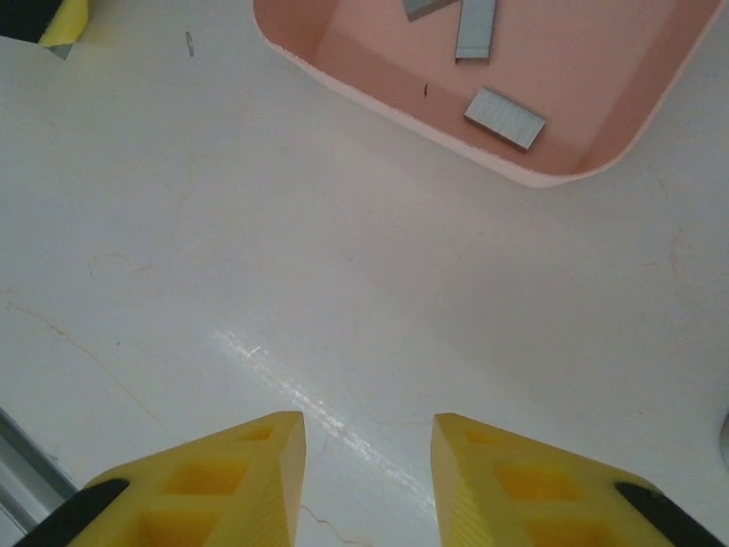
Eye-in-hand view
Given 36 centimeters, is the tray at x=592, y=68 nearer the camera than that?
yes

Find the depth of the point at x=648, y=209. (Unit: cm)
15.6 centimeters, roughly.

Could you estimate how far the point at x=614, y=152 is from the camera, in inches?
Roughly 4.9 inches from the viewpoint.

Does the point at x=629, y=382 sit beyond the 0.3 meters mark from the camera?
no

